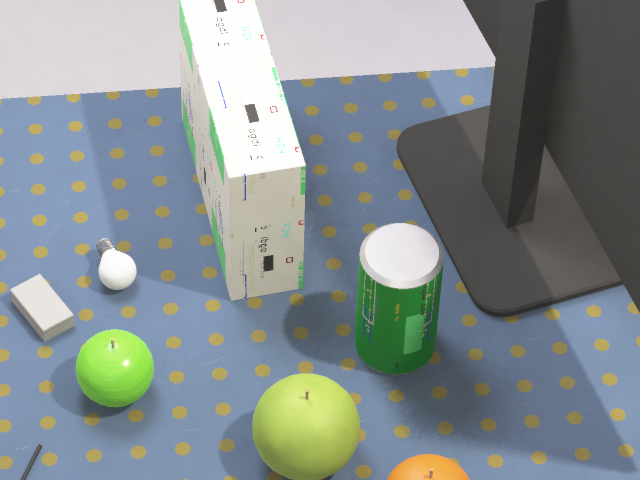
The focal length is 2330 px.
Q: Camera-to-can located at x=398, y=298 range? Round it. Write numbers in words.
A: One hundred eighty-one centimetres.
Q: please estimate depth for the box located at x=242, y=146
Round it. Write numbers in words.
A: One hundred eighty-three centimetres.
Q: how far away is the spot at x=499, y=39 from the camera in this shot
Round it. Write numbers in words.
A: One hundred eighty-seven centimetres.
Q: Straight-line distance, the box located at x=242, y=146 to the spot at x=202, y=382? Round it. Write numbers in words.
A: Twenty centimetres.
Q: Depth of the spot at x=567, y=147 from the viewer? Round it. Write numbers in words.
A: One hundred eighty-six centimetres.
Q: What's the range from the camera to the bulb located at x=115, y=266? Round it. Write numbers in words.
A: One hundred ninety-two centimetres.
